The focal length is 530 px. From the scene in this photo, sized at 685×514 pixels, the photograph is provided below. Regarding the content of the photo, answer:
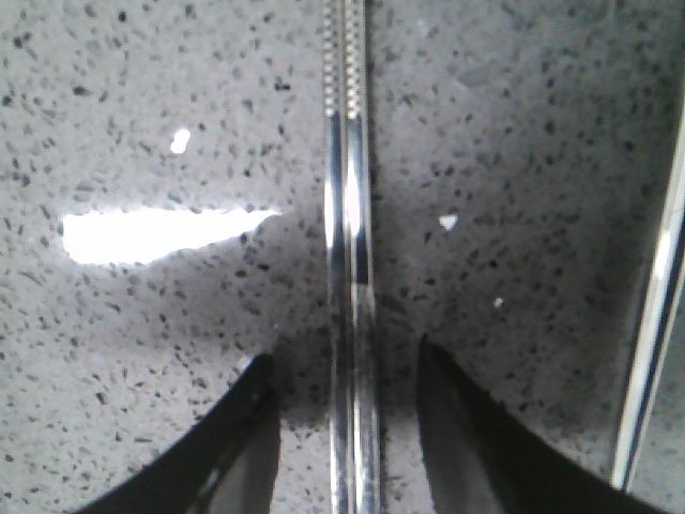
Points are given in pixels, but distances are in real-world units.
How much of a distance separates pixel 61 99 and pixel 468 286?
9.4cm

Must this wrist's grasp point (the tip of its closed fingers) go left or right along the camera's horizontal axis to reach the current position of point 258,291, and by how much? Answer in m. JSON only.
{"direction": "left", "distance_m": 0.021}

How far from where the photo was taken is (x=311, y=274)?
0.12 meters

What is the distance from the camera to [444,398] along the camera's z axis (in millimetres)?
90

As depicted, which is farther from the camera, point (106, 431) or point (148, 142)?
point (106, 431)

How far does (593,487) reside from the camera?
0.06m

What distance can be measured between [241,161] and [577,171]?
69 millimetres

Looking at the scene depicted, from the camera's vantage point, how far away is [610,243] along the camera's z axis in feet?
0.37

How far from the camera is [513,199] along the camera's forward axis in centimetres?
11.0

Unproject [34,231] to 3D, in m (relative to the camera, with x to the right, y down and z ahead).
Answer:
(-0.067, -0.003, 0.117)

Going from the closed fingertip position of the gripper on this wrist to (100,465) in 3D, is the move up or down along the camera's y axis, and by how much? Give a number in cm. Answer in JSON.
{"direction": "down", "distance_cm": 2.4}

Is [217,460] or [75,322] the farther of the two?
[75,322]

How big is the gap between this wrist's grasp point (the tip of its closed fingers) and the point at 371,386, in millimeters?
9

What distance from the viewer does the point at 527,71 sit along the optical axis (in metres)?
0.10

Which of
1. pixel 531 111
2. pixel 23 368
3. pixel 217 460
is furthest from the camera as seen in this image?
pixel 23 368

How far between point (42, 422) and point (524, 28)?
14.1cm

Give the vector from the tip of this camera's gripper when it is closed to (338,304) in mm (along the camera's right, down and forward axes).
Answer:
(-3, -18, 2)

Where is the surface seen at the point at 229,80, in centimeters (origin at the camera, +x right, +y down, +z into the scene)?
(-2.2, -3.3, 10.6)

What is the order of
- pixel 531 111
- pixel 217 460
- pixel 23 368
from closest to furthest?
pixel 217 460
pixel 531 111
pixel 23 368

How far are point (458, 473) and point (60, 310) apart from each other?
0.308ft

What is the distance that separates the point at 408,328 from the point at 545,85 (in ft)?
0.19

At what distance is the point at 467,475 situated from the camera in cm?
7.7

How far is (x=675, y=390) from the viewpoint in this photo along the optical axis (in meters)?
0.12

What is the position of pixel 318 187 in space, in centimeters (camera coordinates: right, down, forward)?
(-0.4, -1.2, 11.1)

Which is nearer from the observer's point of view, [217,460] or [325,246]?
[217,460]

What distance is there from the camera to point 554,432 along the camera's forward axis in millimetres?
126
